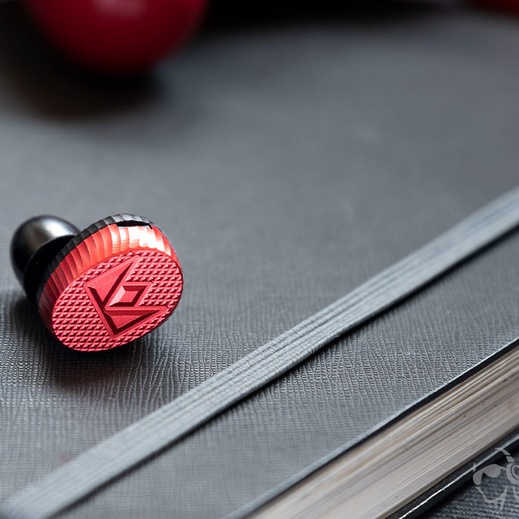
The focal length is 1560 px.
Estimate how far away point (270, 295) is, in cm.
22.3
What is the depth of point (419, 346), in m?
0.212
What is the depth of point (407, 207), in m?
0.252
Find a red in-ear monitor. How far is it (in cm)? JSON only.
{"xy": [98, 278], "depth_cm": 20.0}
